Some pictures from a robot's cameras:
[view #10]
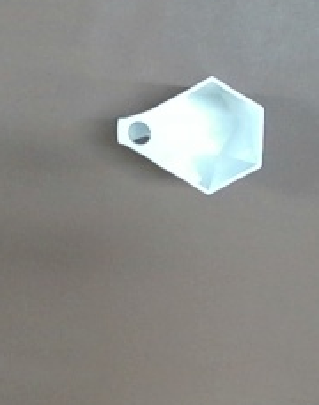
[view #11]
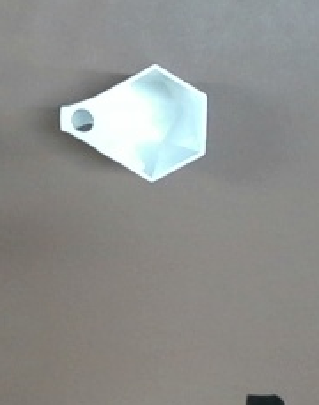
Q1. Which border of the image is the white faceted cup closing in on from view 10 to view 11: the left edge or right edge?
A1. left edge

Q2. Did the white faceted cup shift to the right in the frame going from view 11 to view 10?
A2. yes

